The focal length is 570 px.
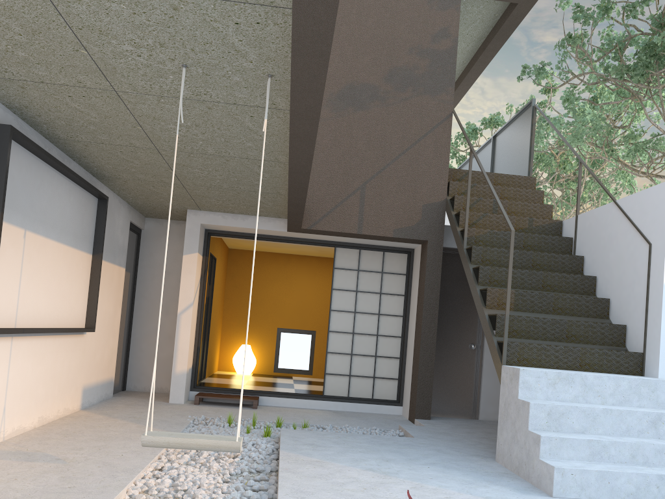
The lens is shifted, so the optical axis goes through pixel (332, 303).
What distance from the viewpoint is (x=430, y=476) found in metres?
3.71

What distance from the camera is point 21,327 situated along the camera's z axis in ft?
13.3

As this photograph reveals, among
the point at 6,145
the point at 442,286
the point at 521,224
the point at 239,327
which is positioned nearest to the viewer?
the point at 6,145

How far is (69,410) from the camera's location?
5179mm

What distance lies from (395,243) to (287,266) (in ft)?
10.9

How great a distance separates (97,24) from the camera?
249cm

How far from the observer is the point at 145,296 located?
7220 mm

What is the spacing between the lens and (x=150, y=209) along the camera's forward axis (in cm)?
669

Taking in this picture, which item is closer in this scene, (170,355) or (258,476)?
(258,476)

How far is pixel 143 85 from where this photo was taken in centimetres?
311

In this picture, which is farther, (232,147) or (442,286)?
(442,286)

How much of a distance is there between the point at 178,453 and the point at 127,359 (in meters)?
3.28

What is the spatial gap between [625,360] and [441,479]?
6.31 ft

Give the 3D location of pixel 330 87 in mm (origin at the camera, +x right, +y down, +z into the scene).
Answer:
(-25, -2405, 6378)

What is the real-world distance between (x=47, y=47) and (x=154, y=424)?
128 inches

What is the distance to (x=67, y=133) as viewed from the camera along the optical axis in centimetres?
406

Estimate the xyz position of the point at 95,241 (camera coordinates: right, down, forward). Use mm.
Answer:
(-2222, -585, 5382)

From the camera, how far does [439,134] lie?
646 cm

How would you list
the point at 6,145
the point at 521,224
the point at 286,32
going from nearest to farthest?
1. the point at 286,32
2. the point at 6,145
3. the point at 521,224

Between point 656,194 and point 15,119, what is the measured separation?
471 cm

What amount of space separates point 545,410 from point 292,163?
2.38 metres

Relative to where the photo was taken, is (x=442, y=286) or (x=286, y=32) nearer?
(x=286, y=32)

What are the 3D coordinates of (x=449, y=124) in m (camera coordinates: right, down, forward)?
(1.32, -2.02, 6.47)
